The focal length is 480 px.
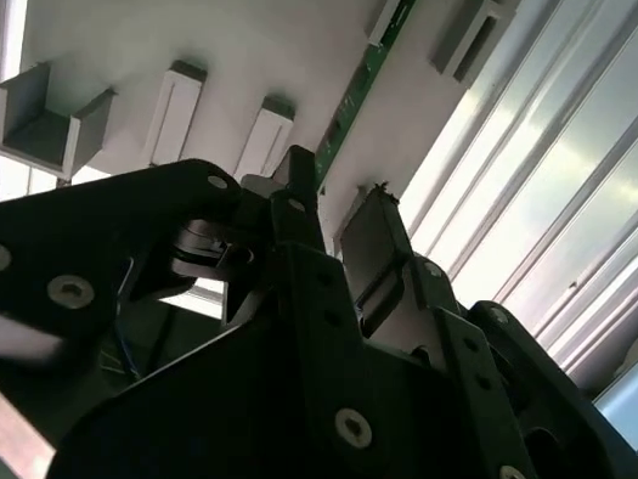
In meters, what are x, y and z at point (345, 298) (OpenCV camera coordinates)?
(0.005, 0.011, 0.088)

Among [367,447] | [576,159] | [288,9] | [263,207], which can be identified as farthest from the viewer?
[576,159]

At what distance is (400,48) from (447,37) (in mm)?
22

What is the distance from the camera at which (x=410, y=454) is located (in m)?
0.07

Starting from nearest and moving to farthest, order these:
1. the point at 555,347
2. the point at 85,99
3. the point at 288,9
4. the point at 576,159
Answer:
the point at 288,9, the point at 85,99, the point at 576,159, the point at 555,347

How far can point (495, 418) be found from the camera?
7.8 cm

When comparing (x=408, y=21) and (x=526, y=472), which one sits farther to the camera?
(x=408, y=21)

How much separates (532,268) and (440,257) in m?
0.06

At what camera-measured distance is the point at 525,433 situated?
0.329ft

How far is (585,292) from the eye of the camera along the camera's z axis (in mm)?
318

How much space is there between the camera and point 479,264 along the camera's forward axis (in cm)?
30.6

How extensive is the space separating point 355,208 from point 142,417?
0.21m

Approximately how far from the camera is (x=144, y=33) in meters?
0.22

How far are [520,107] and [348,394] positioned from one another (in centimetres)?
22.5

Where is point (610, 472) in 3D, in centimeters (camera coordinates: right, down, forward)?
(5.0, 4.0, 8.5)

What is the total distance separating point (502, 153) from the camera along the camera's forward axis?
26.4cm

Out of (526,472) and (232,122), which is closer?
(526,472)

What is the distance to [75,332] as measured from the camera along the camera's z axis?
63 millimetres

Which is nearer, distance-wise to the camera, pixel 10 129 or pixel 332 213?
pixel 10 129

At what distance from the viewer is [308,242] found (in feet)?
0.34

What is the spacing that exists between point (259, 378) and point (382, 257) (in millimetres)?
64

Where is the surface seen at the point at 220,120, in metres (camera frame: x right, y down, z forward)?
(-0.051, -0.061, 0.243)

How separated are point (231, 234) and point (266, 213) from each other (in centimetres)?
1.2
